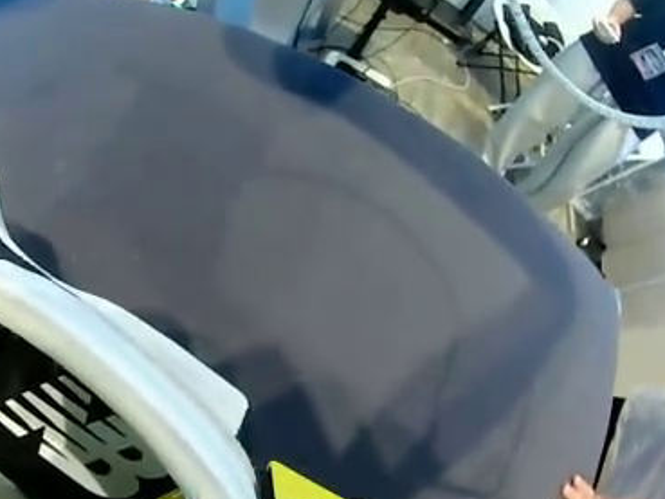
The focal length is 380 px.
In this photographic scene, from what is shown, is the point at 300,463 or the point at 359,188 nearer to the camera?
the point at 300,463

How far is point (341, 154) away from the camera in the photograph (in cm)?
35.0

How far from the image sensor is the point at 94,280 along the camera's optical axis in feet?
0.76

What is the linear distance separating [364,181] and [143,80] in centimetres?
22.6

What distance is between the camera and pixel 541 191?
1.30m

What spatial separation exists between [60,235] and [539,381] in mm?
491

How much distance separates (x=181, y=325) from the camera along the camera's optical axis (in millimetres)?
246

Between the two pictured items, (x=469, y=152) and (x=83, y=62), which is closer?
(x=83, y=62)

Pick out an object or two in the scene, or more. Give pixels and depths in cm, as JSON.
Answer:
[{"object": "black insole", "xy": [65, 440], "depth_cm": 8.7}]

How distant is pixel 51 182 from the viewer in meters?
0.24

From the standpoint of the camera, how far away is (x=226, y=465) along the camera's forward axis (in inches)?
2.66

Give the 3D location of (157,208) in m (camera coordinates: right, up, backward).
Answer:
(-0.130, 0.035, -0.267)

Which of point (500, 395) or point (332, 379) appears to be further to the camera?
point (500, 395)

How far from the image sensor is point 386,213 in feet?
1.14

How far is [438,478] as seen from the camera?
11.34 inches

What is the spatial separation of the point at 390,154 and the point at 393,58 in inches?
62.30

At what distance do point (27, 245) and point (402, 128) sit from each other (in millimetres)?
370

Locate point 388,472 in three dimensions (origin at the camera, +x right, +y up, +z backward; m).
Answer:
(0.054, -0.177, -0.271)
